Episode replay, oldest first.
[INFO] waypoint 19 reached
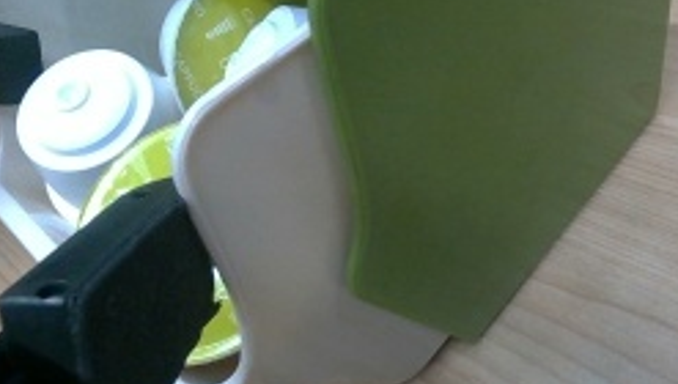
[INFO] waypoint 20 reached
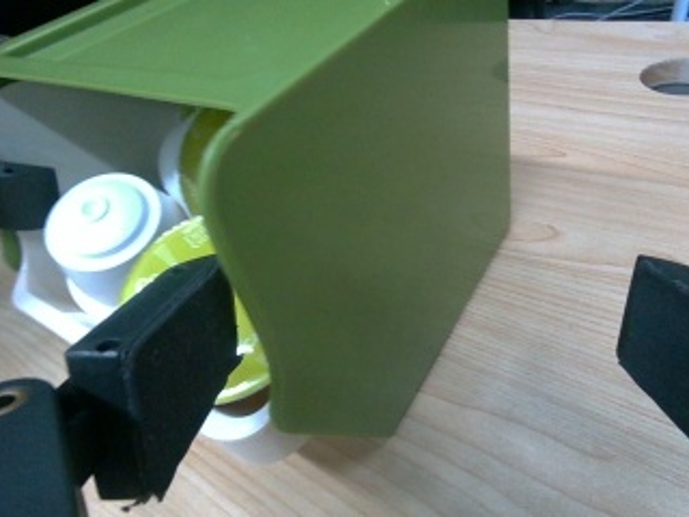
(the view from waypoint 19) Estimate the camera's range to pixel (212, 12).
approx. 16.2 centimeters
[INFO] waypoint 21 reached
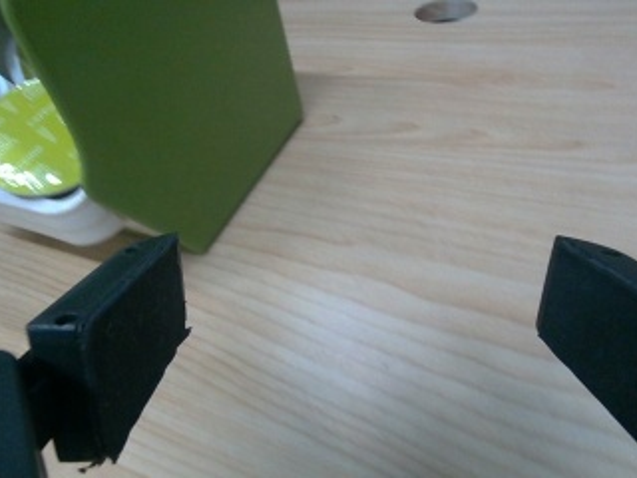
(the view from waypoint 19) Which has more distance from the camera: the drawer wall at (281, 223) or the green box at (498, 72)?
the green box
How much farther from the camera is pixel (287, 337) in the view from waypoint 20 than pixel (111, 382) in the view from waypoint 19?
4.3 centimeters
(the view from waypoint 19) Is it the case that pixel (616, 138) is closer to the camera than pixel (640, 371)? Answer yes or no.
no
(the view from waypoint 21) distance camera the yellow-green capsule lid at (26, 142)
approx. 15.9 centimeters
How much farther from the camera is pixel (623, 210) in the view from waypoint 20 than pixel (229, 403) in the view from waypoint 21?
5.6 centimeters
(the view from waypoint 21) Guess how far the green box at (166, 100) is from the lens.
approx. 17.1 centimeters
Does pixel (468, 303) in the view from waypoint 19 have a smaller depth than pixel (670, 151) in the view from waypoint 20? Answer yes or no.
yes
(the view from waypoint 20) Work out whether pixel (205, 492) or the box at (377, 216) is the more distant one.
pixel (205, 492)
